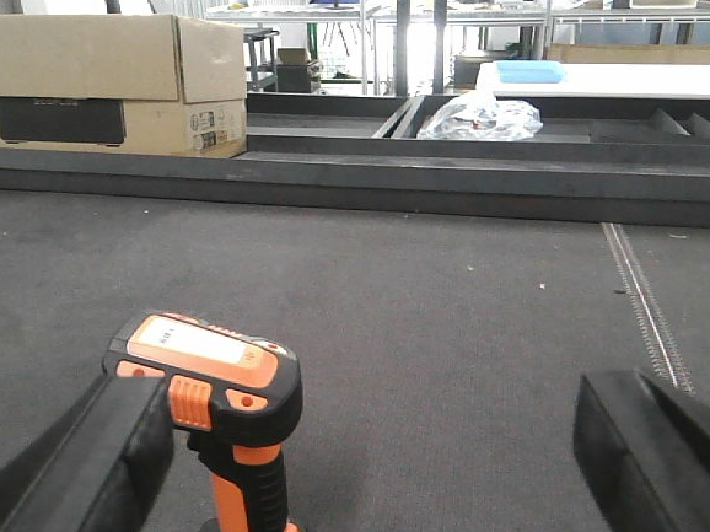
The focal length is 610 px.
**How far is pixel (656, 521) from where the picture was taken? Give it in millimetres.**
82mm

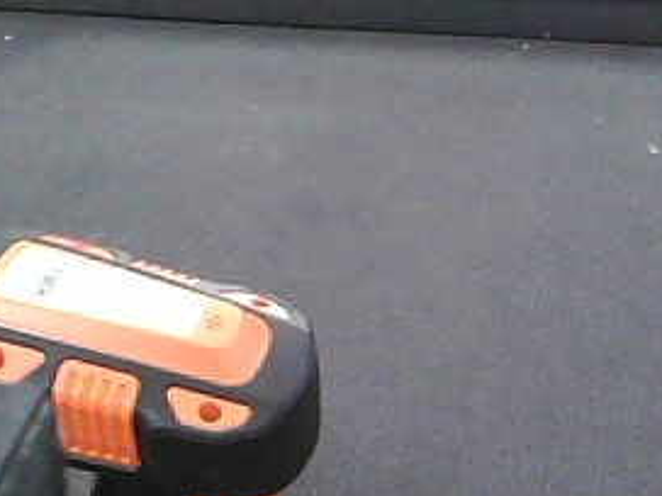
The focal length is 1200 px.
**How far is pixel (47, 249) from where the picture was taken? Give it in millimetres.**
358mm

